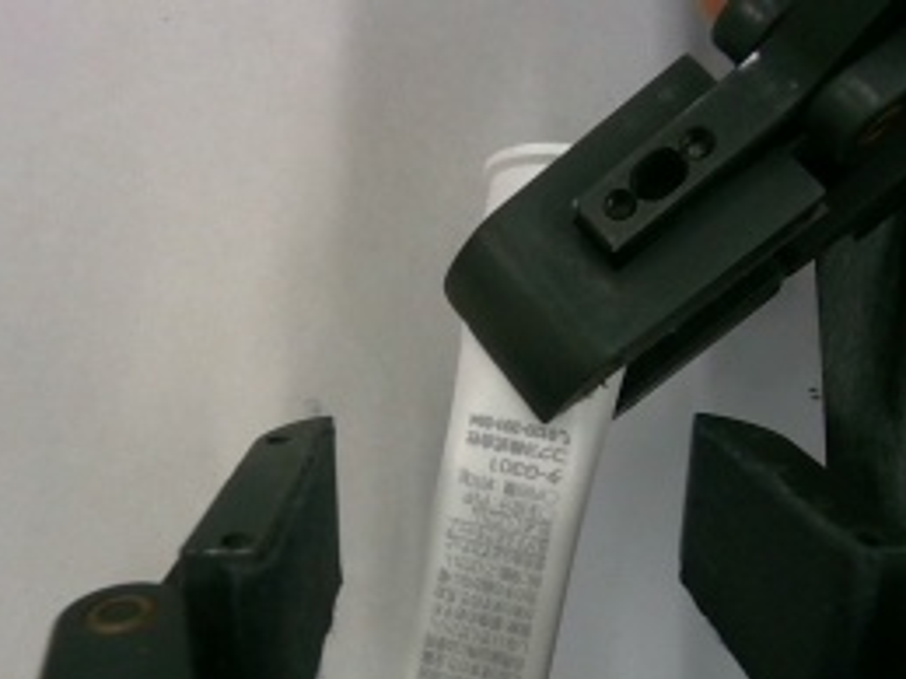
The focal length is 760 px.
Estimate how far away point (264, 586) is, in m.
0.070
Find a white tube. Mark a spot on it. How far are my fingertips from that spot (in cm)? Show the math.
Where the fingertips would meet: at (515, 471), depth: about 11.4 cm
White tube: at (515, 463), depth: about 9.6 cm
Forward = object depth - fingertip depth = 9.6 - 11.4 = -1.8 cm
Right of the fingertips: about -0.1 cm
Down from the fingertips: about -0.2 cm
Total distance = sqrt(forward^2 + right^2 + down^2) = sqrt((-1.8)^2 + (-0.1)^2 + (-0.2)^2) = 1.8 cm
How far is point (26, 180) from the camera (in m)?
0.170
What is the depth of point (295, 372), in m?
0.164
